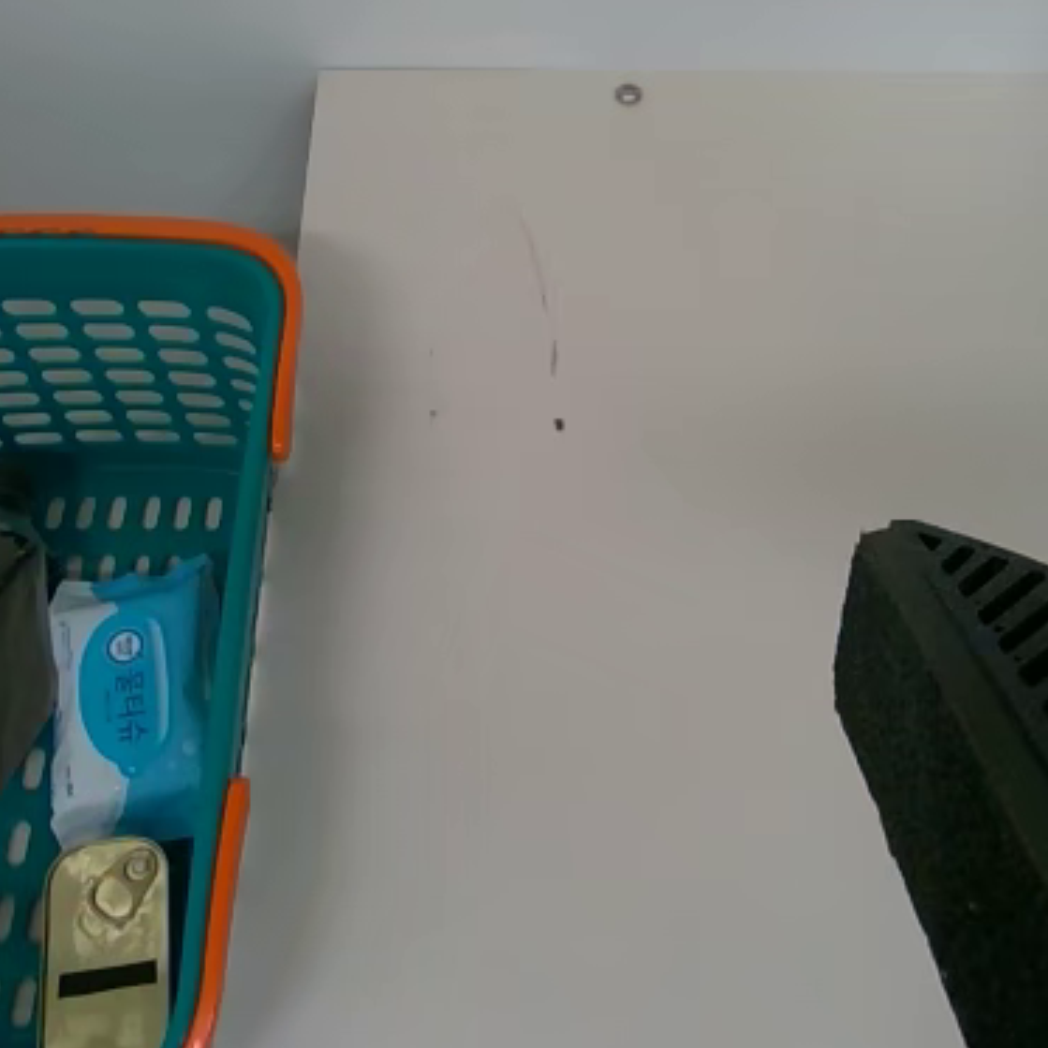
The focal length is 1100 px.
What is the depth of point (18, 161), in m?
0.66
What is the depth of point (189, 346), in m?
0.56
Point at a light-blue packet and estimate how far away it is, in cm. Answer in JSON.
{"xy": [130, 636], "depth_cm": 54.4}
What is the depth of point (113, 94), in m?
0.61
